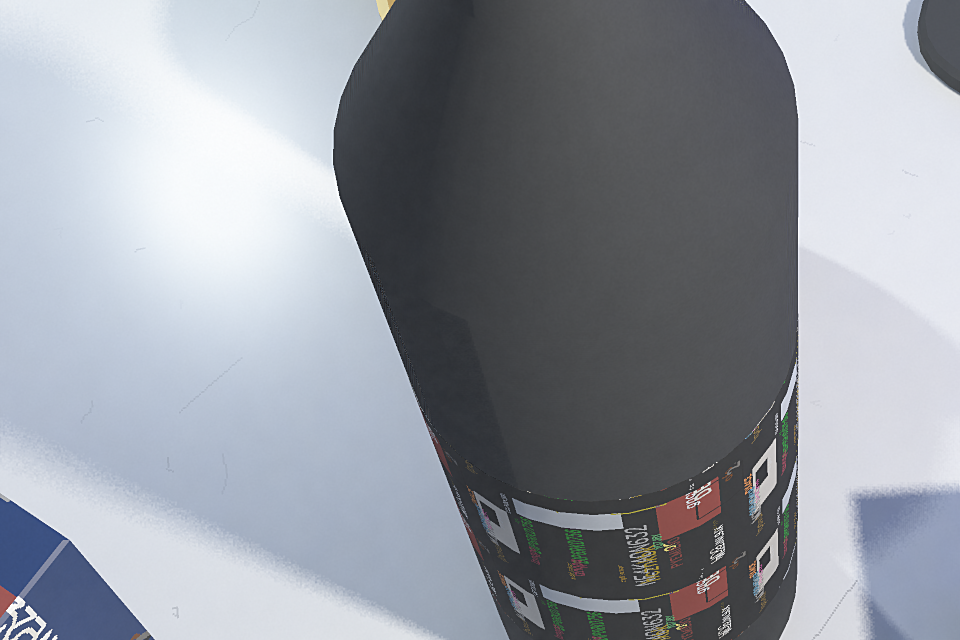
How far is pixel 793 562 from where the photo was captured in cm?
54.1

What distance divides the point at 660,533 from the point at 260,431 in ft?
0.676

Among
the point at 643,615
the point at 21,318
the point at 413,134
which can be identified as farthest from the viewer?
the point at 21,318

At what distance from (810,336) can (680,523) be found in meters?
0.179

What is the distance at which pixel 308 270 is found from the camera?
0.643 m

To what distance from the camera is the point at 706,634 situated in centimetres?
50.9

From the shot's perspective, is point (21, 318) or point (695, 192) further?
point (21, 318)

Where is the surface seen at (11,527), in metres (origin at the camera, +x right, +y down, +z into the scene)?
(-0.091, 0.040, 0.390)

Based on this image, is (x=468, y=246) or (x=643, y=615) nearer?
(x=468, y=246)

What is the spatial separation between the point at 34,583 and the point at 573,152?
0.137 m

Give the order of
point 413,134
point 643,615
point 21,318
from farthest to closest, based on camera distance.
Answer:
point 21,318 > point 643,615 > point 413,134

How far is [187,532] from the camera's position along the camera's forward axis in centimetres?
60.5

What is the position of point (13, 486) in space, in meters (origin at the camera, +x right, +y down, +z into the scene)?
(-0.145, 0.052, 0.621)

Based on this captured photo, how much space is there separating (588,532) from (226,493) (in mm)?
198

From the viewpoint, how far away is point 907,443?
586 millimetres

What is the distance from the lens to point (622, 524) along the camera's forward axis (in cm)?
43.5

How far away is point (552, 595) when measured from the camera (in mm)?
484

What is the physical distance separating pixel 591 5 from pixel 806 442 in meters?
0.292

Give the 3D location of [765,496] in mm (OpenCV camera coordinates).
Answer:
(66, 41, 464)

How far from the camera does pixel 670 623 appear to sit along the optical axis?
0.494 metres

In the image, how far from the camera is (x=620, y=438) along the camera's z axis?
396mm

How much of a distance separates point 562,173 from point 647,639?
197mm

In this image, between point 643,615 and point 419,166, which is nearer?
point 419,166
